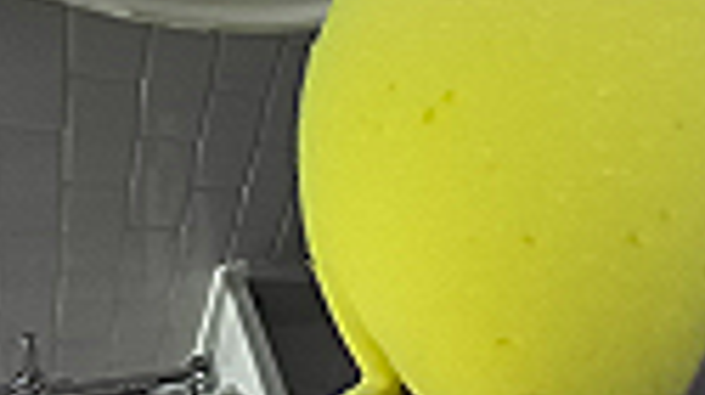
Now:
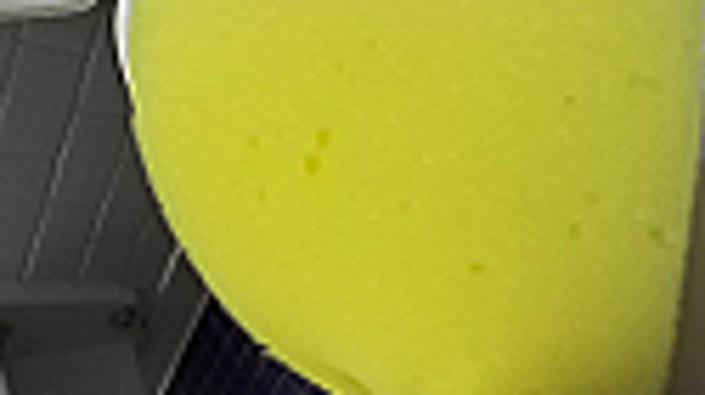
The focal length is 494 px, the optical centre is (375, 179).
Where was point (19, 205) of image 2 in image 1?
[274, 193]
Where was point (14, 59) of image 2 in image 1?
[279, 61]
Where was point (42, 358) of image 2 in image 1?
[283, 328]
